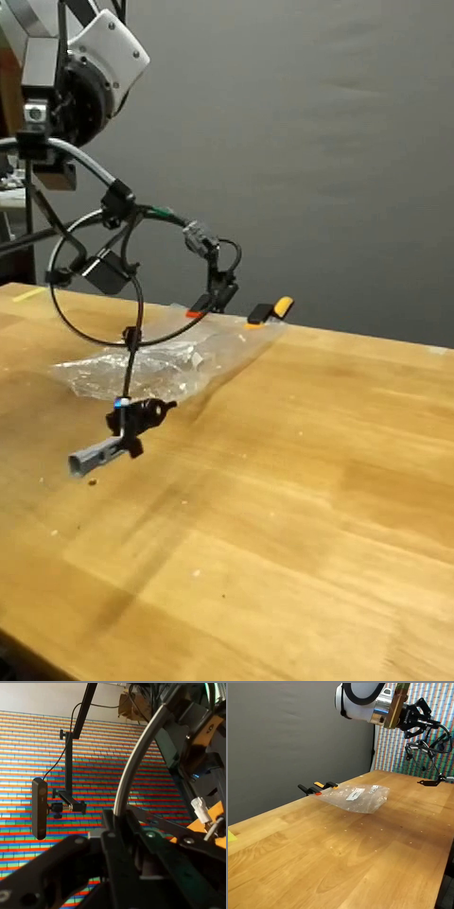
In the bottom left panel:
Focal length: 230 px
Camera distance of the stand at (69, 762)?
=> approx. 0.891 m
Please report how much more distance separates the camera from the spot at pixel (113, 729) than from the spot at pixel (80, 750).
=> approx. 0.238 m
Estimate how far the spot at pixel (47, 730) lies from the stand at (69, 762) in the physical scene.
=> approx. 0.588 m
